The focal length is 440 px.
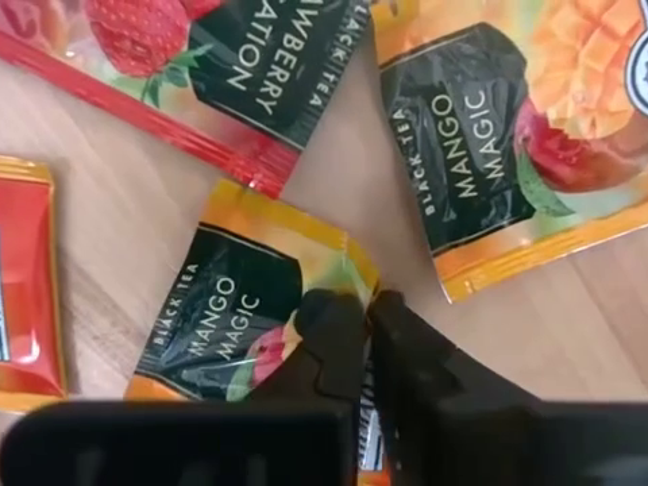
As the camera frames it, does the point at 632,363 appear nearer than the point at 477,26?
No

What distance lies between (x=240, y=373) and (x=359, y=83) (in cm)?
6.6

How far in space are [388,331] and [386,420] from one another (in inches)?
0.74

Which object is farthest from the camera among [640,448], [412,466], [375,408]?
[375,408]

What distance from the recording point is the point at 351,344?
7.5 centimetres

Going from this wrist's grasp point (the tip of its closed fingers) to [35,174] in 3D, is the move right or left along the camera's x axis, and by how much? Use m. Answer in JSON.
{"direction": "left", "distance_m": 0.065}

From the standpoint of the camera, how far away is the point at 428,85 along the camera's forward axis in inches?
3.04

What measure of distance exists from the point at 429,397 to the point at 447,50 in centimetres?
5.7

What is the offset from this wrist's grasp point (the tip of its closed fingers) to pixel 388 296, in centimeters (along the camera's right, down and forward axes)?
(0.3, -0.6, -1.2)

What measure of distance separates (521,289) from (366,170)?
1.65 inches

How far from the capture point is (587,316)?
9.5 centimetres

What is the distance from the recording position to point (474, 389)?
0.198 feet

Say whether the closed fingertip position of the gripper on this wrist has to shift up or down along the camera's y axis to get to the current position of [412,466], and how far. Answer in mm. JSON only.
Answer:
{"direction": "down", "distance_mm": 18}

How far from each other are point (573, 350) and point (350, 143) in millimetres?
68

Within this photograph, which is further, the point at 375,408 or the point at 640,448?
the point at 375,408

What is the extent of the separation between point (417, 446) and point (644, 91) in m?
0.074

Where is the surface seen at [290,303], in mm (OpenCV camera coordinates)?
(-7, 13, 95)

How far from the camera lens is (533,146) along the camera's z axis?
0.081 meters

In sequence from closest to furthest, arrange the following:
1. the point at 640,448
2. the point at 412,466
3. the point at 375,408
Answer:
the point at 640,448, the point at 412,466, the point at 375,408

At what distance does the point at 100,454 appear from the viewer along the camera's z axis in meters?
0.036

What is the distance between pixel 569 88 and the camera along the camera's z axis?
78mm

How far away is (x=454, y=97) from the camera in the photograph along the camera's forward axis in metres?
0.078

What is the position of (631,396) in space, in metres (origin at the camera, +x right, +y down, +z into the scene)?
(0.072, 0.036, 0.102)

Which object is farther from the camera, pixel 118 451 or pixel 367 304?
pixel 367 304

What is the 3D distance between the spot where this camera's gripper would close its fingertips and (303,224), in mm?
33

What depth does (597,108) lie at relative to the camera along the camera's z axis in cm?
7.9

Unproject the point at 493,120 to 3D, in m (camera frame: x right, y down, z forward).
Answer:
(0.031, -0.022, 0.079)
